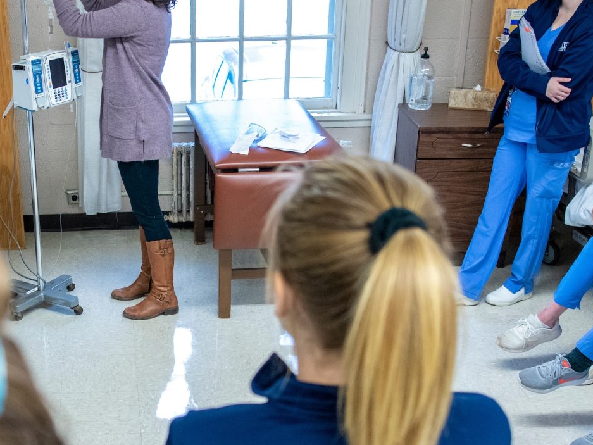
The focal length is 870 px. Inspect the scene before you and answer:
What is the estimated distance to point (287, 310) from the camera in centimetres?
107

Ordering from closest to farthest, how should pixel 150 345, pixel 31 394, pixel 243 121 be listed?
pixel 31 394, pixel 150 345, pixel 243 121

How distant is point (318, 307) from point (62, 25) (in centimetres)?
276

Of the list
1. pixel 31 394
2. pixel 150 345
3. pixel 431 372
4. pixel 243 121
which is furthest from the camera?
pixel 243 121

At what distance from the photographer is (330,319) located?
1.00m

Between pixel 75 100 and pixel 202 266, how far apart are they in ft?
3.49

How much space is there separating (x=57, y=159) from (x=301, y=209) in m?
3.89

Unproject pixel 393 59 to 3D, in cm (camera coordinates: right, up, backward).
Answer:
(47, 83, -469)

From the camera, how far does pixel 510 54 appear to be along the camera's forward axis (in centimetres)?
393

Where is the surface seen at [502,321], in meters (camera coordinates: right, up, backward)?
(0.89, -0.44, -4.02)

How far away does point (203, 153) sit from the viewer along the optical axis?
14.6 ft

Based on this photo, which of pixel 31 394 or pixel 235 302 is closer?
pixel 31 394

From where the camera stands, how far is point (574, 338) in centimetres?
391

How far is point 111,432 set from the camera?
9.77ft

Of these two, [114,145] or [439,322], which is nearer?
[439,322]

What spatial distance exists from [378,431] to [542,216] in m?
3.27

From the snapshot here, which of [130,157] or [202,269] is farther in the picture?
[202,269]

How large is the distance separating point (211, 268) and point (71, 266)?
2.36 feet

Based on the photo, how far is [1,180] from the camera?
430 cm

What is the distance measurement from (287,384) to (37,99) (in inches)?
110

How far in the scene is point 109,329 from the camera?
3731 mm

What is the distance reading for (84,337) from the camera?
12.0 feet

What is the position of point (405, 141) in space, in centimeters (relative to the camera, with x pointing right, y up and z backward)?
(53, 40, -464)
